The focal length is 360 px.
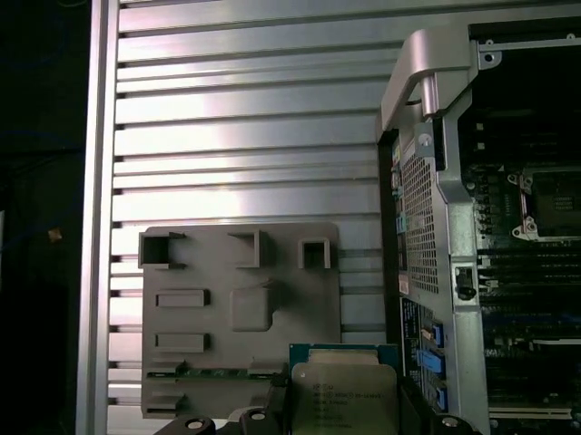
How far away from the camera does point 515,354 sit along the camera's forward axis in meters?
0.329

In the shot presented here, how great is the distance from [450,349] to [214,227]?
0.880ft

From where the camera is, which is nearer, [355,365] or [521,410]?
[355,365]

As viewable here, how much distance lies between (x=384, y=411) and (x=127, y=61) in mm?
478

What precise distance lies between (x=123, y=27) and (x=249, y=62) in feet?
0.568

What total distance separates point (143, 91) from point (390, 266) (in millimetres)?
356

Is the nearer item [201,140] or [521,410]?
[521,410]

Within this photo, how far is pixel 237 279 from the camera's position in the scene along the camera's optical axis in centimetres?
38.8

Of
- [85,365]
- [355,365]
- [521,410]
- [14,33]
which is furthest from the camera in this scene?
[14,33]

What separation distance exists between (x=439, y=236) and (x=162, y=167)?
1.060ft

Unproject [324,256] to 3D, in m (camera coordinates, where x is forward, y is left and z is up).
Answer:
(0.350, -0.033, -0.032)

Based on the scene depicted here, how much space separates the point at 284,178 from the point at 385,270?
147 millimetres

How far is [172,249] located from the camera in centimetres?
40.5

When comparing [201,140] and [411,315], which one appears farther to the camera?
[201,140]

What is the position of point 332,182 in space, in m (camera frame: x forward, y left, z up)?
(0.396, -0.047, 0.044)

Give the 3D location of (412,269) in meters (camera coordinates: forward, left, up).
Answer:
(0.304, -0.104, -0.040)

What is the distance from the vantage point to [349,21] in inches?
16.51

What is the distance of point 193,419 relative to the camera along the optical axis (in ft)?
0.350

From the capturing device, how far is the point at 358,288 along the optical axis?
38.6 cm

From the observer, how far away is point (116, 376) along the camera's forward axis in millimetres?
405

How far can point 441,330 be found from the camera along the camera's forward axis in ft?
0.753

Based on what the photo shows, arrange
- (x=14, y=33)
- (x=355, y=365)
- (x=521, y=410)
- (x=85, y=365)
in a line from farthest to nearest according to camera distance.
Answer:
(x=14, y=33) → (x=85, y=365) → (x=521, y=410) → (x=355, y=365)

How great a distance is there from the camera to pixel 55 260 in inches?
52.87
